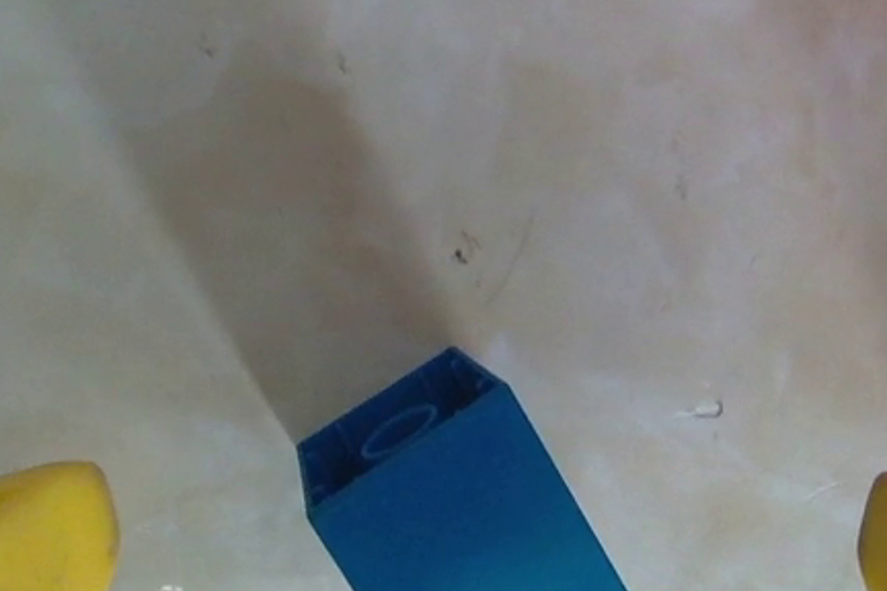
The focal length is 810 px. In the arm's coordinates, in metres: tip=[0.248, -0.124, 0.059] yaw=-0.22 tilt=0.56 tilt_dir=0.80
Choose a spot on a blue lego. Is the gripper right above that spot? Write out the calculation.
Blue lego: at (450, 524)
Going straight down, the gripper lands at: (453, 471)
Gap right in the image ≈ -0.001 m
Gap up in the image ≈ -0.006 m
Image right, in the arm's axes = (cos(yaw), sin(yaw)) = (cos(-0.22), sin(-0.22)) = (0.976, -0.218)
Image up, in the arm's axes = (-sin(yaw), cos(yaw)) = (0.218, 0.976)
Move = gap right · image right + gap up · image up = -0.001 · (0.976, -0.218) + (-0.006) · (0.218, 0.976) = (-0.002, -0.006) m
Target = tip + move = (0.248, -0.124) + (-0.002, -0.006) = (0.246, -0.130) m
Length of the move = √((-0.002)² + (-0.006)²) = 0.006 m
Lined up (within 0.02 m)? 0.006 < 0.02, so yes
